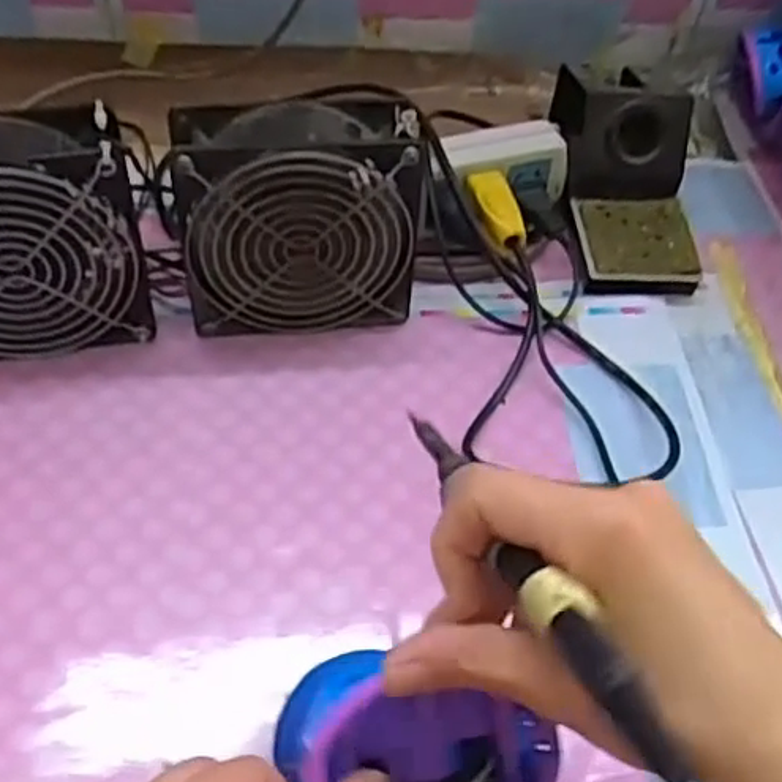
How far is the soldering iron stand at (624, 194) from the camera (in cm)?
55.9
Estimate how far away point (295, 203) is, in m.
0.449
